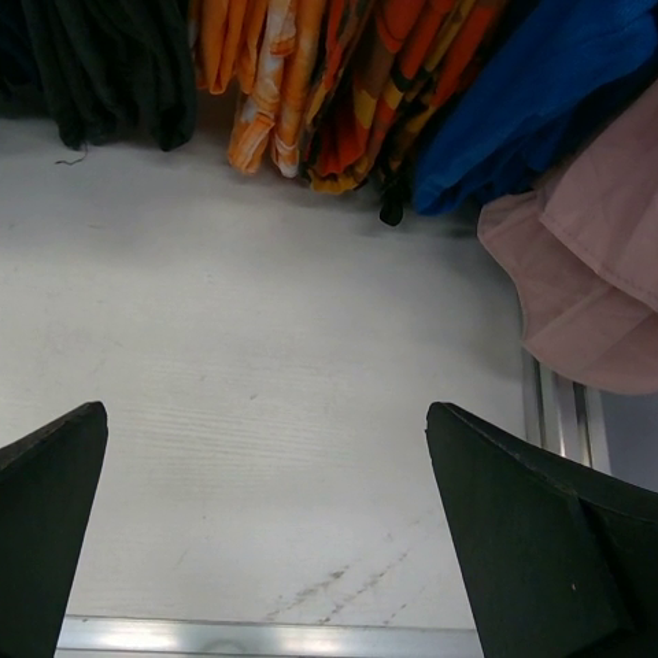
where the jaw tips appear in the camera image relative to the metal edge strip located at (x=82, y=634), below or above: above
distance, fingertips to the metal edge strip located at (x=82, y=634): 26.6 centimetres
